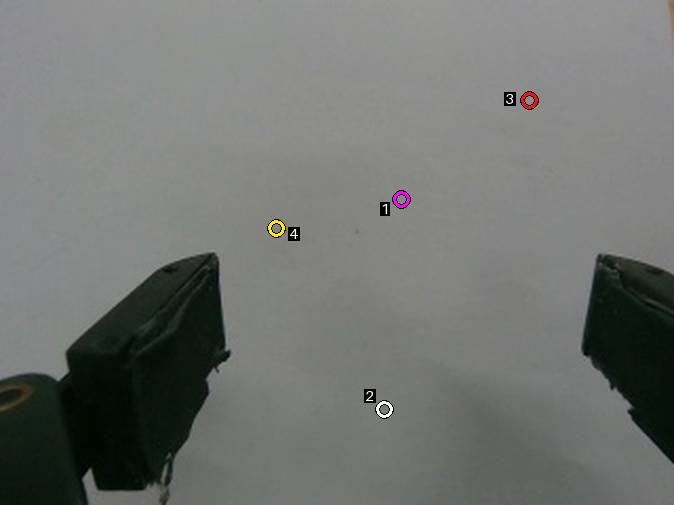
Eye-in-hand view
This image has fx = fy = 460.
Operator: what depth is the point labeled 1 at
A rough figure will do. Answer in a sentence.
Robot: It's about 6 inches away.
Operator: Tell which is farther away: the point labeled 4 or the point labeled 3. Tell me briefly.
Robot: Probably the point labeled 3.
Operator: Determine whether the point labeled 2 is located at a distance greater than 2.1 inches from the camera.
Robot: Yes.
